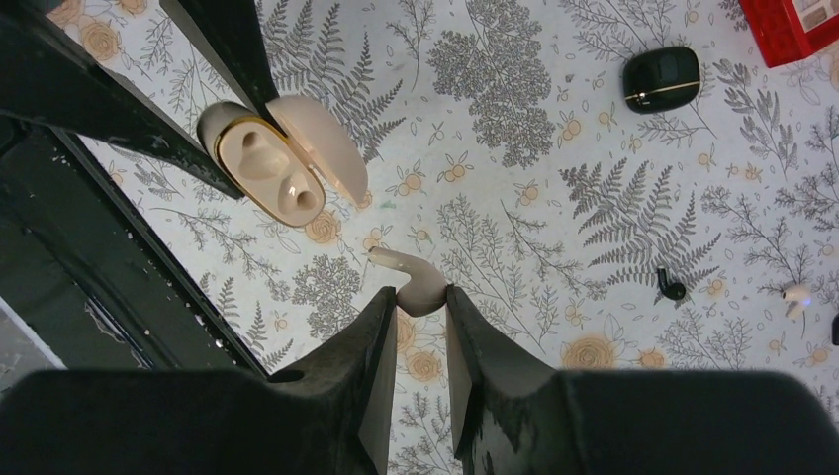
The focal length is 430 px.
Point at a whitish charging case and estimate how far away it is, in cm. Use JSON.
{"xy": [269, 162], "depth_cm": 15.1}
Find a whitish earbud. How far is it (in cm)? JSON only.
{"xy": [420, 296], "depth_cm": 14.1}
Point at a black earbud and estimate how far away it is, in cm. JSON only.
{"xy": [674, 291], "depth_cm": 34.6}
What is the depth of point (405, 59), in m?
0.323
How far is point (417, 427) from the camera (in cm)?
37.8
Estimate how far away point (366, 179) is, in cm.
16.4
